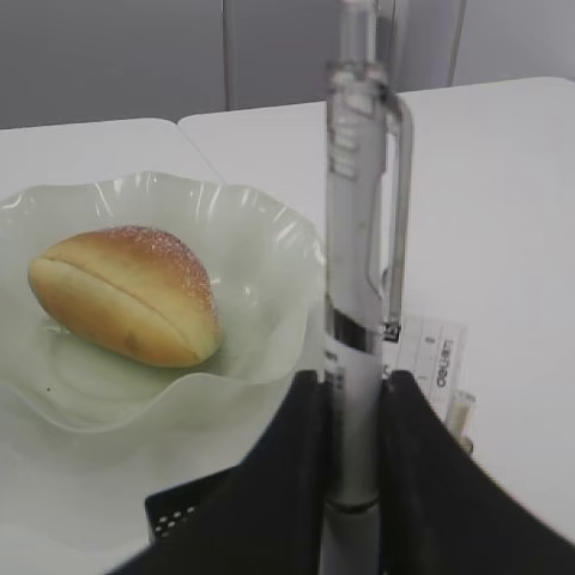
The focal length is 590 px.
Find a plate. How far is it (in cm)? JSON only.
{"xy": [259, 248], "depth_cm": 37.8}
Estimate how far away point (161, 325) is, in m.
0.286
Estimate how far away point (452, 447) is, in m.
0.088
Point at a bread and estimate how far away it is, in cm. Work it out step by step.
Position in the image: (126, 288)
Opposite edges: (36, 297), (212, 297)
Span in pixels = 212 - 36 = 176 px
Actual span ≈ 9.4 cm
Depth = focal length · actual span / span in pixels = 590 · 9.4 / 176 = 31.5 cm
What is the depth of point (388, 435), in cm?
9.6
